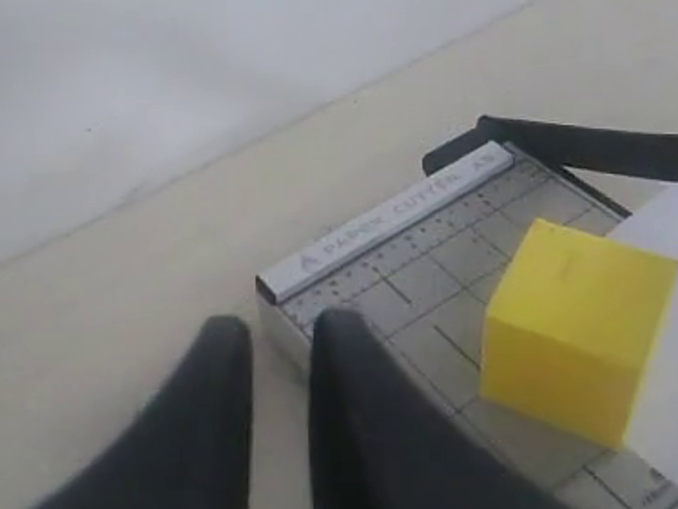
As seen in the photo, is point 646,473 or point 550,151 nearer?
point 646,473

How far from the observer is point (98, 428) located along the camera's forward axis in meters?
0.449

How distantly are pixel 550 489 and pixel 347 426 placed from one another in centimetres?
31.3

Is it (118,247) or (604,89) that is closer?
(118,247)

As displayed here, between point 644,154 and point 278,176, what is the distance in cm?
22.6

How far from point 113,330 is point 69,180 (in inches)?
3.82

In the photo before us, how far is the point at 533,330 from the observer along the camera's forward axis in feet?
1.179

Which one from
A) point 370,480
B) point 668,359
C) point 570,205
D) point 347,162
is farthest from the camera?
point 347,162

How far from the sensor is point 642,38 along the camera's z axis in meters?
0.643

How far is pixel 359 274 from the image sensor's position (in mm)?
461

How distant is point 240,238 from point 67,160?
11.1 centimetres

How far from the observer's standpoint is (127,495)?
7.2 cm

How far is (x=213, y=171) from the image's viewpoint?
0.578 metres

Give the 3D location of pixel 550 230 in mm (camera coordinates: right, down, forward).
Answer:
(91, -11, 395)

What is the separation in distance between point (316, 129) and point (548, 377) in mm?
279

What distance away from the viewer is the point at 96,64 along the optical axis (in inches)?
18.83

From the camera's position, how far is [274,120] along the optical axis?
594 millimetres

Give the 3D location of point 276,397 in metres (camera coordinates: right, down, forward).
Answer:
(-0.032, 0.072, 0.457)

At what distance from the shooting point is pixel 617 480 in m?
0.382

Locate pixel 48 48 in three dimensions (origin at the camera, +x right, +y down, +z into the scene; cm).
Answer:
(-15.3, -10.8, 45.4)

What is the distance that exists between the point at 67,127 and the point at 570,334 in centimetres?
29.6

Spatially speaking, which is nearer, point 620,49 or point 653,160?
point 653,160

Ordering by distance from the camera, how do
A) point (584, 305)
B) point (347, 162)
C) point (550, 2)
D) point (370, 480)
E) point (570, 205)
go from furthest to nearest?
point (550, 2)
point (347, 162)
point (570, 205)
point (584, 305)
point (370, 480)
